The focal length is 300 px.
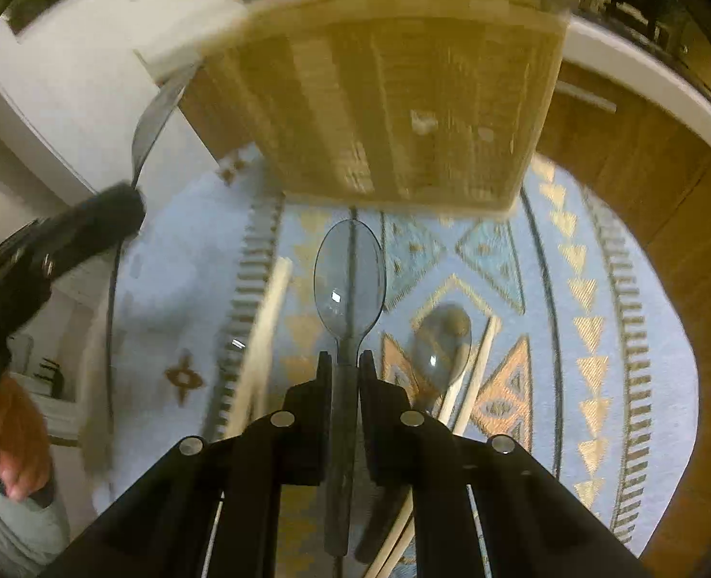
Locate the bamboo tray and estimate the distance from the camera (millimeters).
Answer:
(396, 114), 135 millimeters

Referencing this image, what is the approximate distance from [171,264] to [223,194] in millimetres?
86

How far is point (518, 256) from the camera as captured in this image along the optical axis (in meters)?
0.179

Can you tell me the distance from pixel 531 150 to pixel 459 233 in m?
0.079

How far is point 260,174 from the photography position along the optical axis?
261 millimetres

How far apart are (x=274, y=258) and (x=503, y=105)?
184 millimetres

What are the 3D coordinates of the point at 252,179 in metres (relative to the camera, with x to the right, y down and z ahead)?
(-0.099, -0.107, 0.261)

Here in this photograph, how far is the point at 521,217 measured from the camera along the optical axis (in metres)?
0.189

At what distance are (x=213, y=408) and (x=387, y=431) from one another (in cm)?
15.9

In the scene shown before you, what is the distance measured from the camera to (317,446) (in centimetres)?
7.3

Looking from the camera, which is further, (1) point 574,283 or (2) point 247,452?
(1) point 574,283

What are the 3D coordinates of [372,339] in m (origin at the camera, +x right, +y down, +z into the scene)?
(0.010, 0.031, 0.180)

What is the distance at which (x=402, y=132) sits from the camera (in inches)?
5.76

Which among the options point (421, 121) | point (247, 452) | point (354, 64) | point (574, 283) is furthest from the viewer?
point (574, 283)

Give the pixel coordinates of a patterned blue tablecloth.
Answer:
(601,247)

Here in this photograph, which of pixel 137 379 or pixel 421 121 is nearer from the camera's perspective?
pixel 421 121

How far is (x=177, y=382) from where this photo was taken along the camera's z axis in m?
0.195

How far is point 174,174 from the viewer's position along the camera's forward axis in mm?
522

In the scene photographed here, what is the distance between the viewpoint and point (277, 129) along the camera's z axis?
16.6cm
